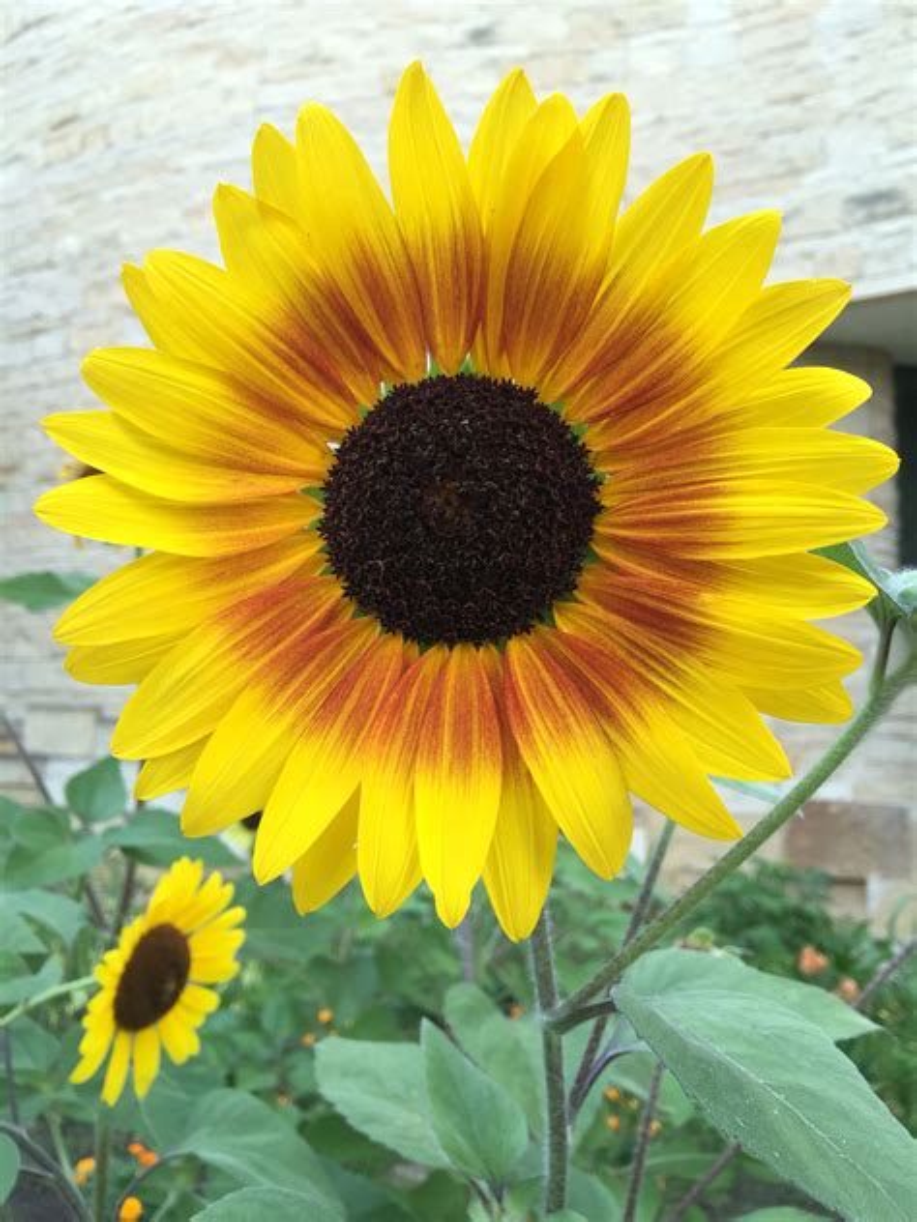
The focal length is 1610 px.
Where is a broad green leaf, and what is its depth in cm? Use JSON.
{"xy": [749, 987], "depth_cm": 31.7}
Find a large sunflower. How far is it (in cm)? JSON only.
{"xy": [465, 507], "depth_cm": 28.7}
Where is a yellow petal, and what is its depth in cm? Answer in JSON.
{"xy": [436, 215], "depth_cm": 28.0}
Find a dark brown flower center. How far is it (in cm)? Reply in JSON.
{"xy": [459, 509], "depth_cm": 28.7}
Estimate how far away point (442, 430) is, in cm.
28.9
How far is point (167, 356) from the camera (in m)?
0.28
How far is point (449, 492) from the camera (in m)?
0.29
